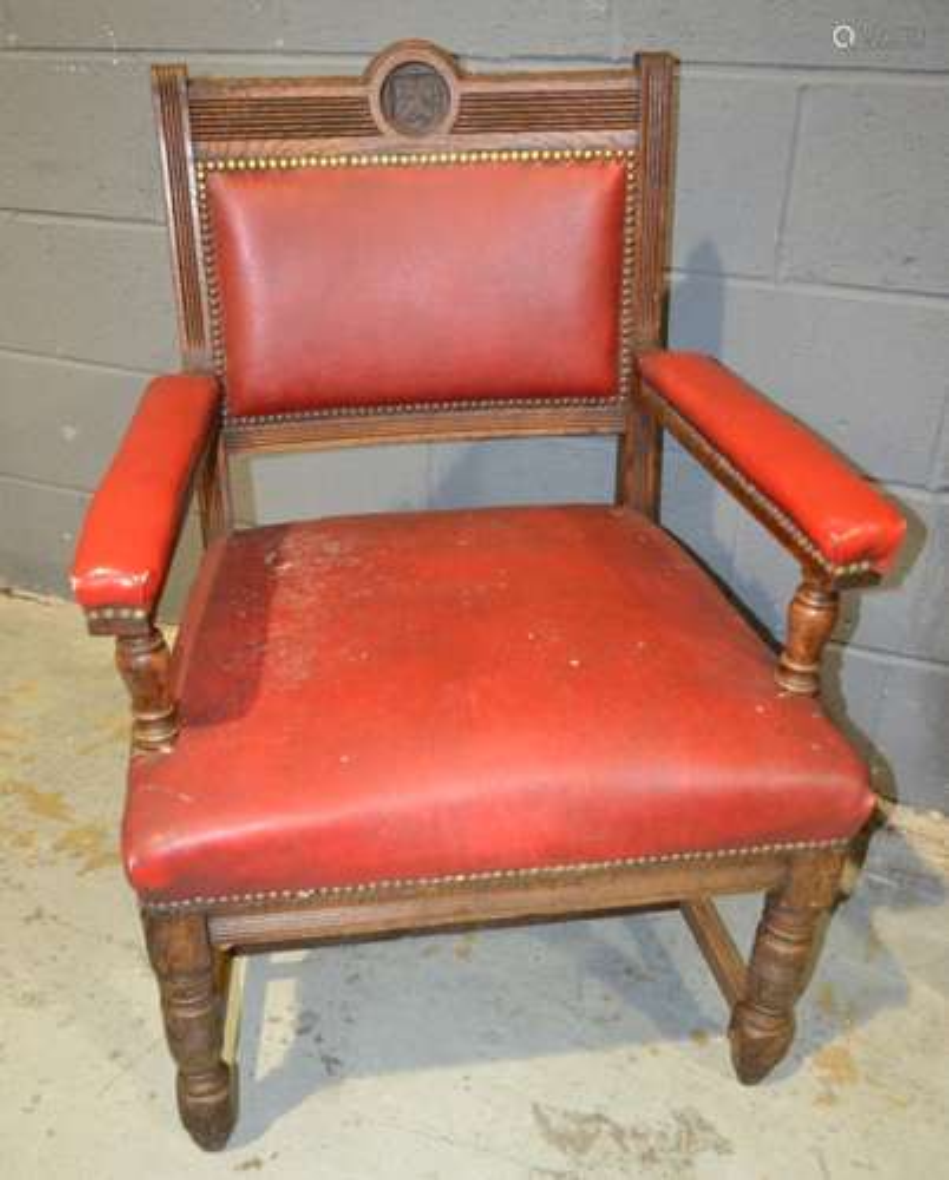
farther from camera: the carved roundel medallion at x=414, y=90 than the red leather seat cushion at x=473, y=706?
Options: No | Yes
Yes
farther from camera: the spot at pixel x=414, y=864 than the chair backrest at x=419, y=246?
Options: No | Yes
No
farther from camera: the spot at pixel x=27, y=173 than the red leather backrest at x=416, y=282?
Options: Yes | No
Yes
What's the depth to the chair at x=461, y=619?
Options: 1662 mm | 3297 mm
1662 mm
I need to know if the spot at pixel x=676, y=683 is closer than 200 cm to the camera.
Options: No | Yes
Yes
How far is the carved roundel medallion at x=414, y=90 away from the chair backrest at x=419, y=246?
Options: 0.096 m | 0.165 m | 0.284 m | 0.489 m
0.165 m
